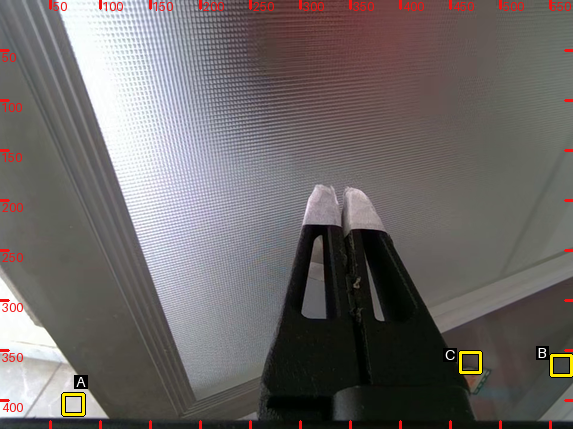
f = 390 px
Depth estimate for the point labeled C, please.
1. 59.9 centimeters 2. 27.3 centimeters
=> 1
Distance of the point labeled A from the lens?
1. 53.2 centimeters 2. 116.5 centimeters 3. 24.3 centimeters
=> 2
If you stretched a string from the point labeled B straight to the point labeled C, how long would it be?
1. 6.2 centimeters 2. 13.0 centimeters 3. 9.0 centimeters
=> 2
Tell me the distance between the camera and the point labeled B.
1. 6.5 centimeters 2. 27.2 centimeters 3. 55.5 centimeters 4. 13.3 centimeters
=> 3
